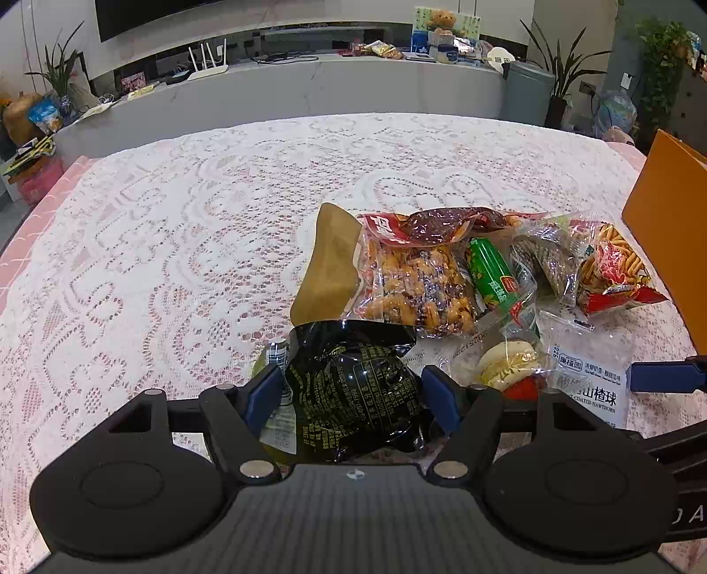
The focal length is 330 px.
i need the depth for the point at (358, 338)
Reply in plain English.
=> Looks like 15.0 centimeters.
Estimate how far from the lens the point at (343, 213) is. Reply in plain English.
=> Approximately 20.5 centimeters.
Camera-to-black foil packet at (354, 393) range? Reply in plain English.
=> Somewhere near 13.1 centimeters.
